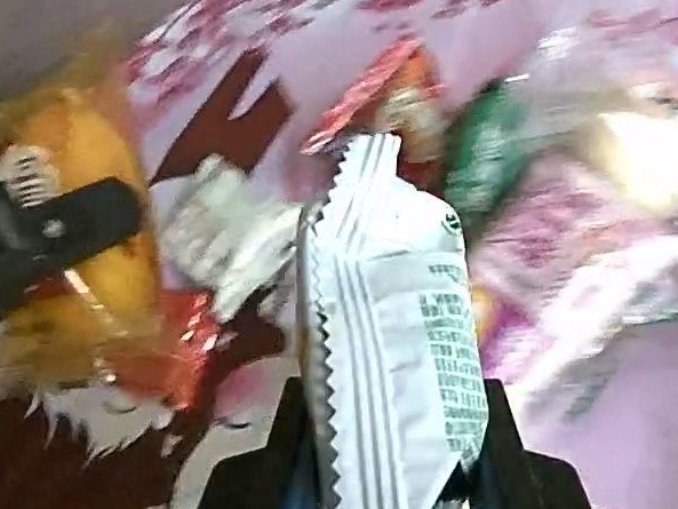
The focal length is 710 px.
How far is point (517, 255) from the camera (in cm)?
21.1
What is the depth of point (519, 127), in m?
0.250
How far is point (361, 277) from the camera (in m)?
0.113
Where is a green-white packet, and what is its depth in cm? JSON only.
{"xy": [393, 384], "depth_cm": 10.1}
